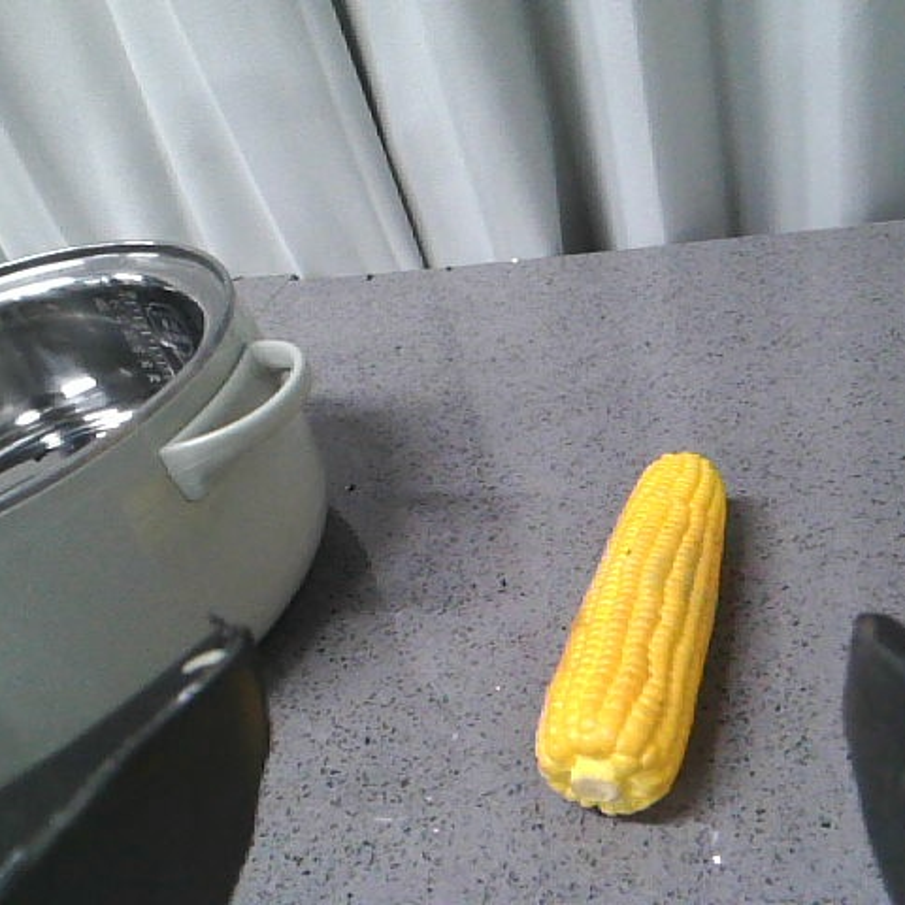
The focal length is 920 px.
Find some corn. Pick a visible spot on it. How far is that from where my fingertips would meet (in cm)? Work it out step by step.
Where the fingertips would meet: pixel (554, 683), depth: about 11.7 cm
Corn: pixel (613, 726), depth: about 29.0 cm
Forward = object depth - fingertip depth = 29.0 - 11.7 = 17.3 cm
Right of the fingertips: about 2.0 cm
Down from the fingertips: about 6.0 cm
Total distance = sqrt(forward^2 + right^2 + down^2) = sqrt(17.3^2 + 2.0^2 + 6.0^2) = 18.4 cm
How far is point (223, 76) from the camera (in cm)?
63.7
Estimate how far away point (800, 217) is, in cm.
64.9
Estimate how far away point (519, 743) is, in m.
0.347
